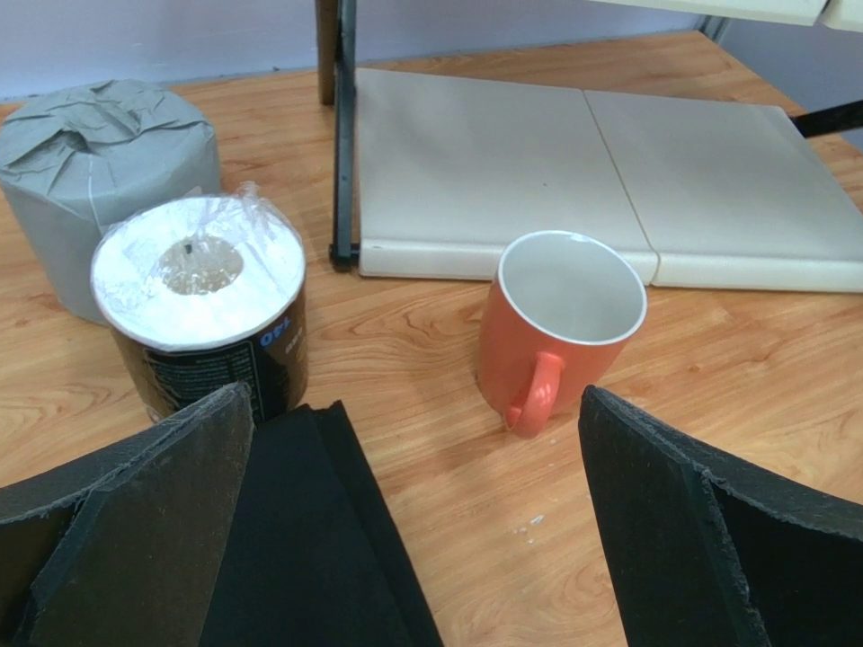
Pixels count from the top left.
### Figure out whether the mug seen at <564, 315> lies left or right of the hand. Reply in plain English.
I'd say right.

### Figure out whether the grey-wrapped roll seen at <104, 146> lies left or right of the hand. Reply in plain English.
I'd say left.

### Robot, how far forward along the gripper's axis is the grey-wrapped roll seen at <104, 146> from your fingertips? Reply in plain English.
Around 20.1 centimetres forward.

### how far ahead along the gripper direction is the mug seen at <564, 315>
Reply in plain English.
15.6 centimetres along the approach axis.

